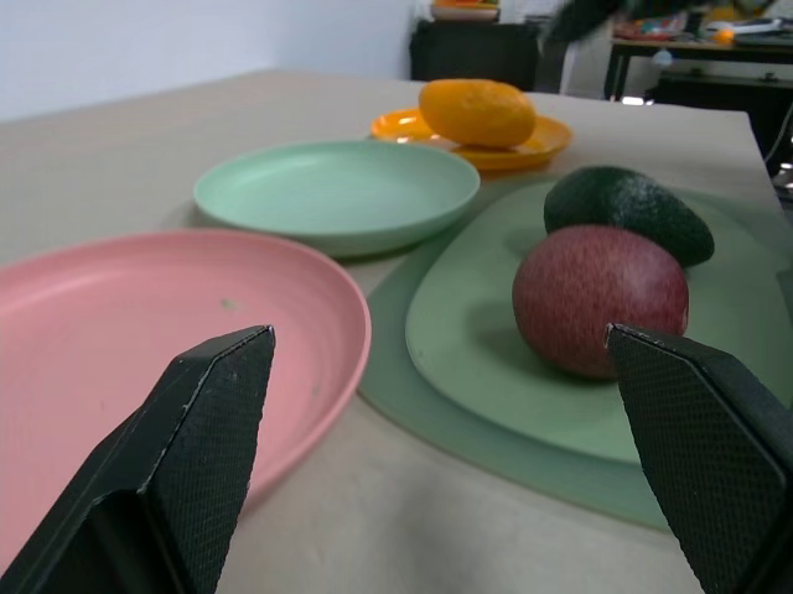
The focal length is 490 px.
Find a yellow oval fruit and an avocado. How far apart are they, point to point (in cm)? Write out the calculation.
Yellow oval fruit: pixel (466, 110), depth: about 42.8 cm
Avocado: pixel (615, 197), depth: about 24.4 cm
Difference in the image plane: about 12.4 cm
Depth difference = 42.8 - 24.4 = 18.4 cm
Straight-line distance = sqrt(difference in the image plane^2 + depth difference^2) = sqrt(12.4^2 + 18.4^2) = 22.2 cm
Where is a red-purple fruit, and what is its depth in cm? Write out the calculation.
Location: (590, 277)
Opposite edges: (525, 341), (665, 252)
Size in pixels = sqrt((665 - 525)^2 + (341 - 252)^2) = 166 px
True size: about 6.0 cm
Distance from the camera = focal length * true size / size in pixels = 490 * 6.0 / 166 = 17.7 cm
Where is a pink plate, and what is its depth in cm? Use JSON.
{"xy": [97, 316], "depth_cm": 22.8}
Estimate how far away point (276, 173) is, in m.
0.383
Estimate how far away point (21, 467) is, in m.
0.157
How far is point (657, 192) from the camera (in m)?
0.246
